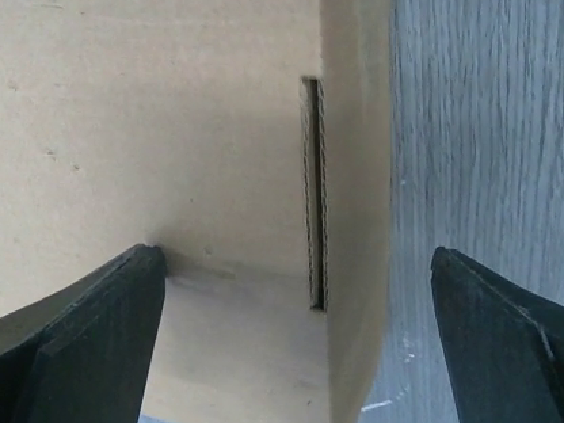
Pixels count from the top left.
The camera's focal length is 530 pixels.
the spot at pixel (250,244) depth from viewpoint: 135 mm
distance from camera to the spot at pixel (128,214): 148 mm
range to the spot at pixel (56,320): 93 mm
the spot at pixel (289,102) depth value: 114 mm
